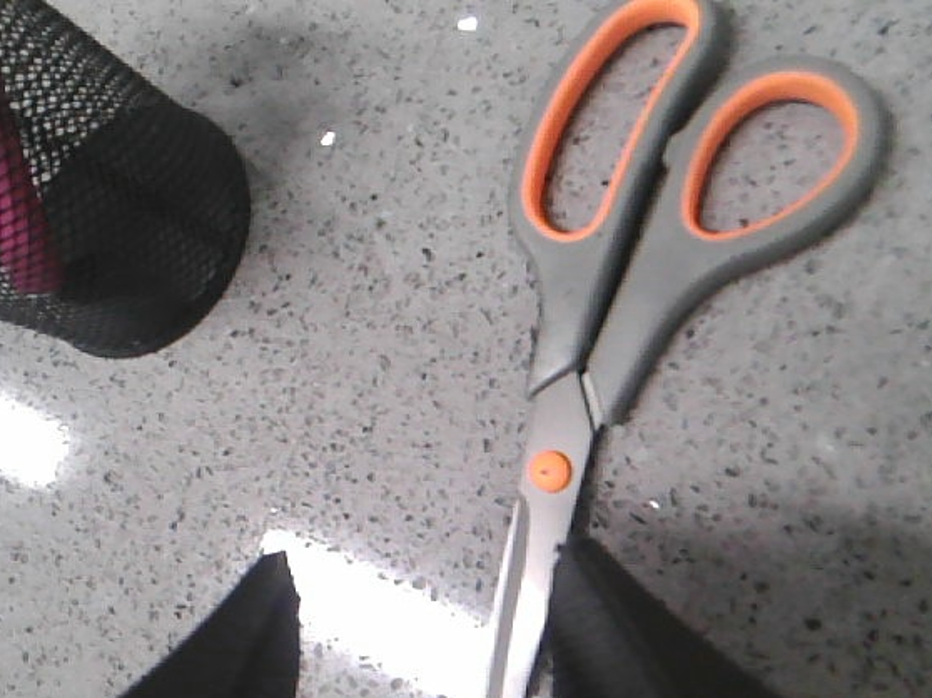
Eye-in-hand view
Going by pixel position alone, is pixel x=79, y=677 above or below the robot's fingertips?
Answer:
In the frame, pixel x=79, y=677 is below the robot's fingertips.
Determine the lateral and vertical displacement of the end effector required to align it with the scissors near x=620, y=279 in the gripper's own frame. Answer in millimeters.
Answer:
Move 46 mm to the right and 26 mm up.
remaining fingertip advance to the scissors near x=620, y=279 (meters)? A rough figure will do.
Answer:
0.09 m along the approach axis.
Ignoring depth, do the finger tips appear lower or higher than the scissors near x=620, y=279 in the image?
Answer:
In the image, the finger tips appear lower than the scissors near x=620, y=279.
